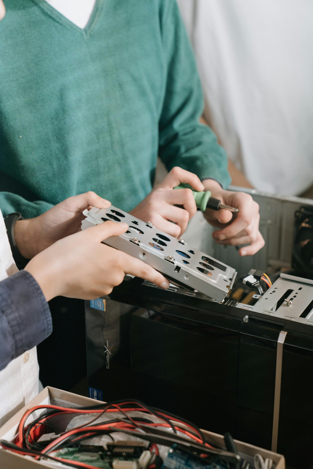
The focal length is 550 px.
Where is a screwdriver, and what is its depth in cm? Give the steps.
Pixel: (206, 199)
Edge pixels: (176, 185), (237, 212)
Size in the image = √((237 − 176)² + (212 − 185)²) = 67 px
True size ≈ 9.2 cm
Distance from the camera = focal length × true size ÷ size in the image = 550 × 9.2 ÷ 67 = 75.5 cm
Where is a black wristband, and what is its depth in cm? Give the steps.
Pixel: (12, 239)
Edge pixels: (10, 213), (20, 269)
Size in the image = √((20 − 10)² + (269 − 213)²) = 57 px
True size ≈ 7.8 cm
Distance from the camera = focal length × true size ÷ size in the image = 550 × 7.8 ÷ 57 = 75.3 cm
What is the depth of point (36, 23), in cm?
76.4
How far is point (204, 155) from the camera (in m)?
0.927
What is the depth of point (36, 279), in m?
0.546
